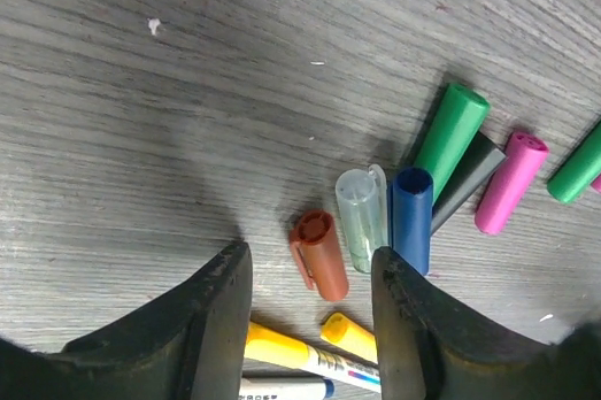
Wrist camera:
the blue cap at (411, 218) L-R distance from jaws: Right by 2.9 centimeters
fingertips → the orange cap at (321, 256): 0.4 centimeters
